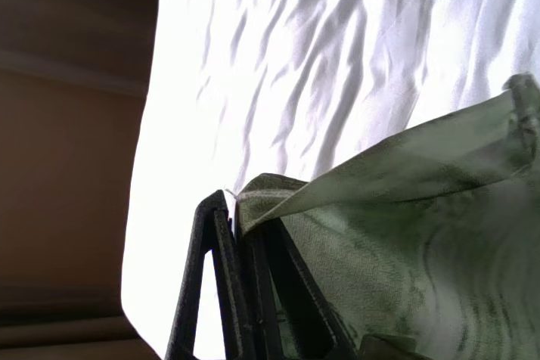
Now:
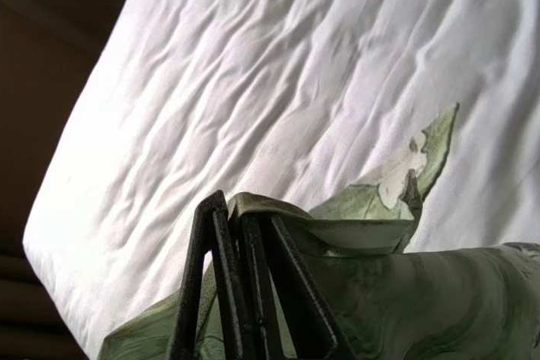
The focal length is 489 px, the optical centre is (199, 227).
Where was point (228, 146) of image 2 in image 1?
[302, 157]
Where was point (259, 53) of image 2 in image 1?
[308, 41]
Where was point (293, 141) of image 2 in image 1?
[377, 131]
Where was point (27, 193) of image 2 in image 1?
[123, 249]
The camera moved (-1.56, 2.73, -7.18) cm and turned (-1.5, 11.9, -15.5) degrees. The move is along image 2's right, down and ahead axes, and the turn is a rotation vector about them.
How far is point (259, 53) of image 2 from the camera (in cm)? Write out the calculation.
Same point in image 1: (308, 41)
Lens distortion: small
Without the rotation = (308, 41) rotated by (1.5, -11.9, 15.5) degrees = (252, 55)
Shift in x = 252 − 259 = -7 px, too small to triangulate
Depth by eye ≈ 55.3 cm
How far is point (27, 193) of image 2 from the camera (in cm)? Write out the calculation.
Same point in image 1: (123, 249)
Lens distortion: small
Without the rotation = (123, 249) rotated by (1.5, -11.9, 15.5) degrees = (14, 201)
Shift in x = 14 − 27 = -13 px
Pixels from centre = 14 − 199 = -185 px
Depth = (focal length × move right − pixels from centre × move ahead) / shift = (489 × (-1.56) − (-185) × (-7.18)) / (-13) = (-762.84 − 1328.3) / (-13) = -2091.14 / (-13) = 160.9 cm
